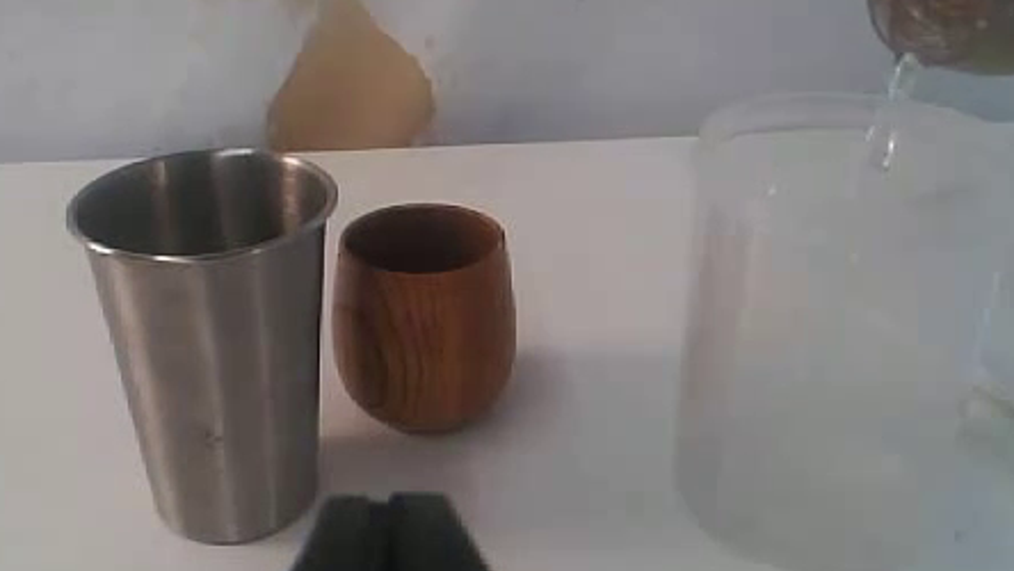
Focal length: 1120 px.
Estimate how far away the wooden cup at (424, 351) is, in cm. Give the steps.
Real size ≈ 9.4 cm
Opposite edges: (424, 204), (424, 432)
Apparent size = 432 − 204 = 228 px
Depth = focal length × real size ÷ apparent size = 1120 × 9.4 ÷ 228 = 46.2 cm
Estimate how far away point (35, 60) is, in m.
0.72
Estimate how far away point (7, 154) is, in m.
0.76
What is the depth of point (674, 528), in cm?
40.8
